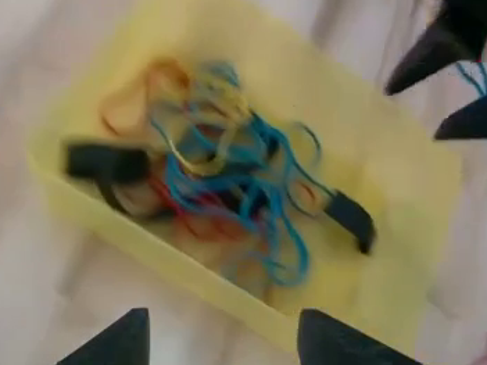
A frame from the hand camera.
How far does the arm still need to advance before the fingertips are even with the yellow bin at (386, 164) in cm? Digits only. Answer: 29.4
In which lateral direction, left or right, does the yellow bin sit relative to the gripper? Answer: right
